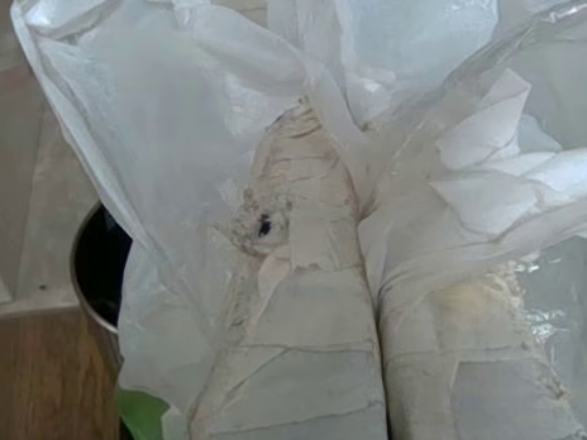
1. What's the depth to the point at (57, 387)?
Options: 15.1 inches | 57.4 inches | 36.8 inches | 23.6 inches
36.8 inches
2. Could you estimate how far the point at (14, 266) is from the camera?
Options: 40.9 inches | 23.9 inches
40.9 inches
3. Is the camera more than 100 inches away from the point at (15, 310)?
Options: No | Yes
No
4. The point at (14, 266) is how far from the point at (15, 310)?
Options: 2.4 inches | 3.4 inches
2.4 inches
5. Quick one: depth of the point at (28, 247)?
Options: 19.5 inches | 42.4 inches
42.4 inches
